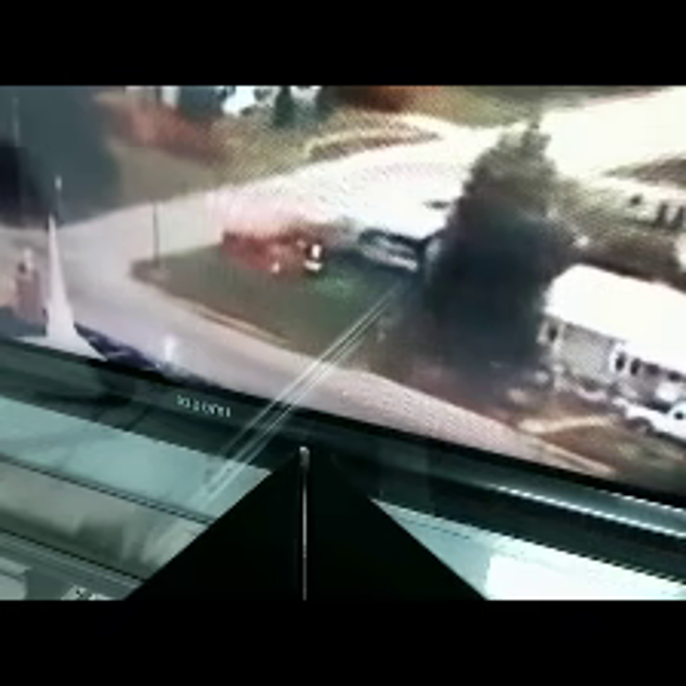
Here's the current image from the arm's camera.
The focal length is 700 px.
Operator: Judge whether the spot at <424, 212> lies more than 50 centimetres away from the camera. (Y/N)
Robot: N
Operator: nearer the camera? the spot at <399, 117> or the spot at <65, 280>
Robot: spot at <399, 117>
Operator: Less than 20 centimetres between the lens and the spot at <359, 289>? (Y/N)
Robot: N
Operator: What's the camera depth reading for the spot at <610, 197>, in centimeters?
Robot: 25.8
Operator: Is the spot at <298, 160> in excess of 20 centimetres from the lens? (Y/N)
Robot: Y
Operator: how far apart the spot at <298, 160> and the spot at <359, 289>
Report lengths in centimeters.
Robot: 6.1
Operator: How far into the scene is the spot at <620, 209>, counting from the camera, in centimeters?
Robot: 25.9
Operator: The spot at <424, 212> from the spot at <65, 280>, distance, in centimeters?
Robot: 19.6
